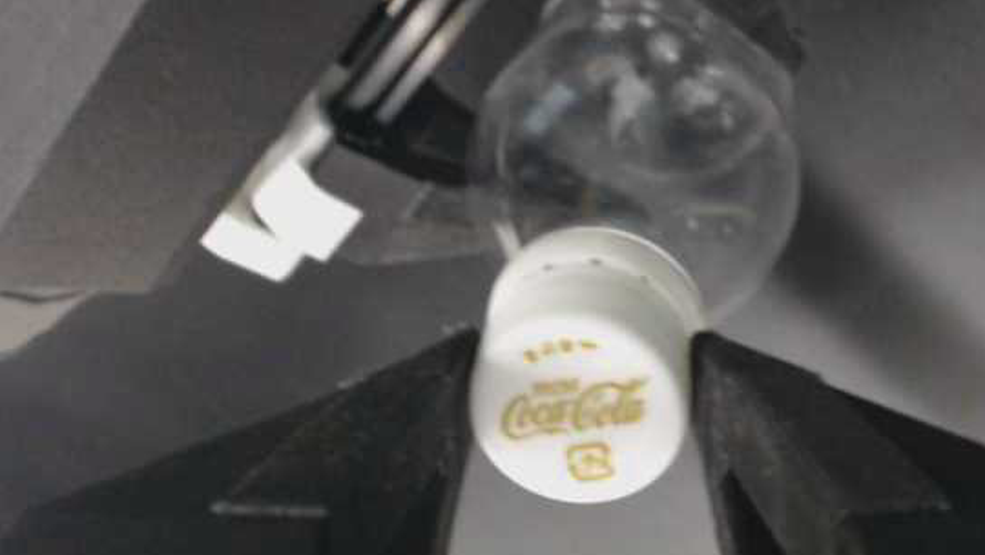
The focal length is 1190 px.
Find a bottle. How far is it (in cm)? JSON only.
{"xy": [637, 168], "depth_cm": 22.1}
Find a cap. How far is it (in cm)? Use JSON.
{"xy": [579, 400], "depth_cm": 16.8}
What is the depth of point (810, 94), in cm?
34.4
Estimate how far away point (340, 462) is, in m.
0.10
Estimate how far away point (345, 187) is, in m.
0.26
